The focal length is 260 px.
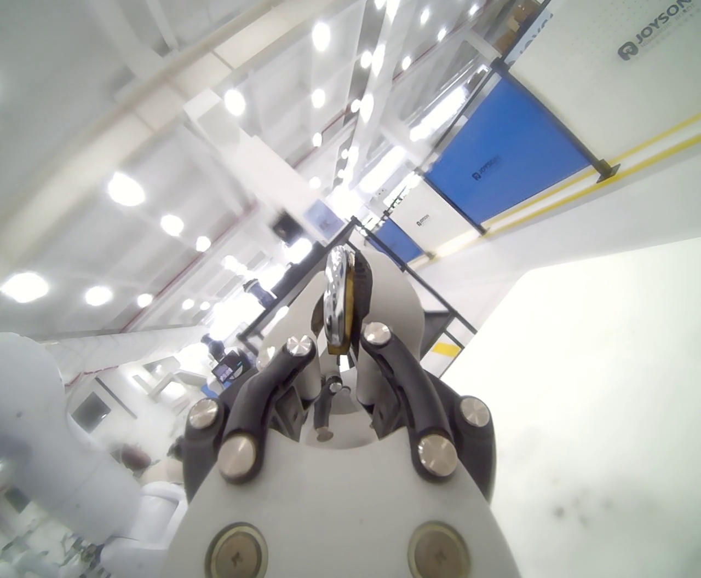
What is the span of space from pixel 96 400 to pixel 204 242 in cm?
310.8

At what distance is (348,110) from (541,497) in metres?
5.813

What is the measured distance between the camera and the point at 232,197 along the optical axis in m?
4.568

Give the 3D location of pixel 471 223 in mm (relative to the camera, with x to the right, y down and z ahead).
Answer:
(1479, -641, 3100)

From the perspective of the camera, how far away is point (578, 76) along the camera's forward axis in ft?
4.975

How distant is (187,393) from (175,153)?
14.198 ft

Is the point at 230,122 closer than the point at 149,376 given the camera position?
Yes

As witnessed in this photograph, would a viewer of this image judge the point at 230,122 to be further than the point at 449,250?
No

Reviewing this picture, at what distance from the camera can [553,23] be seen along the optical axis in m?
1.394

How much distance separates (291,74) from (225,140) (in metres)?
1.454

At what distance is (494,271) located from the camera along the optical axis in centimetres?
228.2

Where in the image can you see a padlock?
[335,314]

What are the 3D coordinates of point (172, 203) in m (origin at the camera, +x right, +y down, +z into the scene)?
(-2.540, -1.074, 3.760)

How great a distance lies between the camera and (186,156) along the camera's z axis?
336.6 cm

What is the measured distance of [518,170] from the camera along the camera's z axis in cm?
231.0

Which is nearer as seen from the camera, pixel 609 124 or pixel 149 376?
pixel 609 124

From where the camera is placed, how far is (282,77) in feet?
11.393

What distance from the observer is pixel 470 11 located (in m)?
4.382
